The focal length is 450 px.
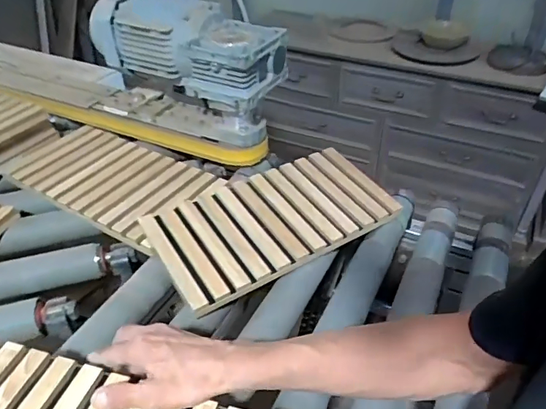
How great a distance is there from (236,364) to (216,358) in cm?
1.9

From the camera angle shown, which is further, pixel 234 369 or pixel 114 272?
pixel 114 272

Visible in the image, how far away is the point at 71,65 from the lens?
1.233m

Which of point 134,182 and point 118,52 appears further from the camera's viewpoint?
point 118,52

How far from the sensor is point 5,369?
45.9 cm

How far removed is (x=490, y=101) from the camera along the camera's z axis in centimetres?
147.3

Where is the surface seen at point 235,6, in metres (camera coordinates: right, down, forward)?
(-0.176, -0.944, 2.126)

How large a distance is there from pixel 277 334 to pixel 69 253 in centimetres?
33.9

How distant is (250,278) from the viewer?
1.914 ft

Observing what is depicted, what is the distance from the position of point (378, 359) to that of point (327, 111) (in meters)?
1.472

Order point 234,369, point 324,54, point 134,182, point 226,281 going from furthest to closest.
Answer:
point 324,54
point 134,182
point 226,281
point 234,369

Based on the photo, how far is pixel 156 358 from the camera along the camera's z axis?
0.412 meters

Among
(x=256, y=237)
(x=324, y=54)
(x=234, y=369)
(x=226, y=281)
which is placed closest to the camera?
(x=234, y=369)

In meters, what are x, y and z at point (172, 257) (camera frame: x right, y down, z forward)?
(-0.134, 0.071, 0.604)

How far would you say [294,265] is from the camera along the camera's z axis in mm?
613

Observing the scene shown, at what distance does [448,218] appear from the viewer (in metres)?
0.709

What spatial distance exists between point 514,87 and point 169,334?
4.727ft

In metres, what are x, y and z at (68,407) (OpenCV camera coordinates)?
(-0.191, 0.190, 0.424)

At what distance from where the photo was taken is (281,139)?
1895 millimetres

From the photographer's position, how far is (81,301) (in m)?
0.683

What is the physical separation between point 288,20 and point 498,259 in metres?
1.553

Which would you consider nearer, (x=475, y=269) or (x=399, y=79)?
(x=475, y=269)

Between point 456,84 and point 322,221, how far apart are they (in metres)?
1.085
